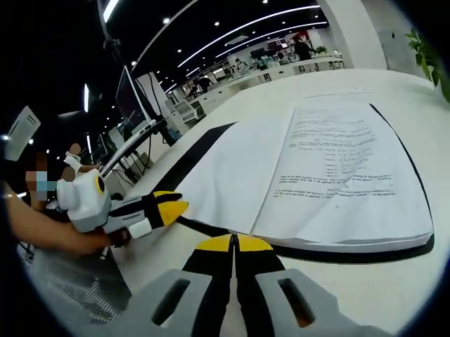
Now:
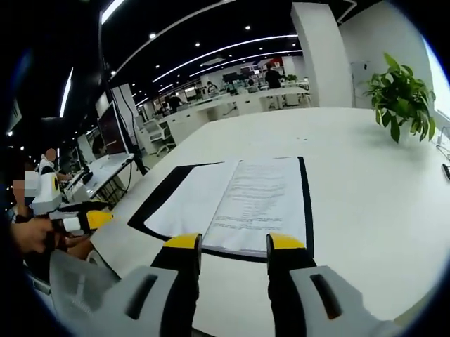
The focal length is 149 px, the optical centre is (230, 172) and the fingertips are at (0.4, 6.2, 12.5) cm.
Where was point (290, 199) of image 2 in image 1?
[386, 145]
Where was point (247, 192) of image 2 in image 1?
[320, 139]
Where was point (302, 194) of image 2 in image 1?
[397, 139]
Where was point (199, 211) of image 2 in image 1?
[249, 168]
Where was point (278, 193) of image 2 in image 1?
[367, 138]
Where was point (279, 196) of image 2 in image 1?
[371, 142]
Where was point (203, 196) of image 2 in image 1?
[253, 148]
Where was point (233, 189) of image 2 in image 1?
[298, 136]
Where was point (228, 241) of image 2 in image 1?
[312, 225]
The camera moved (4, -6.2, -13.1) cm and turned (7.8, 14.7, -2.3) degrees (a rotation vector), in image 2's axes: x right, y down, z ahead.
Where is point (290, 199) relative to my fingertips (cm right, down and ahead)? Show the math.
In image 1: (386, 145)
Lens distortion: too large to triangulate
Depth ≈ 28.2 cm
Right of the camera ≈ 12.0 cm
Down from the camera ≈ 5.5 cm
From the fingertips = (right, down, depth) − fingertips = (12.0, 5.5, 28.2) − (0.4, 6.2, 12.5) = (11.6, -0.7, 15.7) cm
Between the fingers? no
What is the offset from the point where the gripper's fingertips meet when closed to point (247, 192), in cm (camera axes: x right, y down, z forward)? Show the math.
In image 1: (320, 139)
Lens distortion: too large to triangulate
Depth ≈ 33.7 cm
Right of the camera ≈ 3.7 cm
Down from the camera ≈ 4.6 cm
From the fingertips = (right, down, depth) − fingertips = (3.7, 4.6, 33.7) − (0.4, 6.2, 12.5) = (3.3, -1.6, 21.2) cm
Between the fingers? no
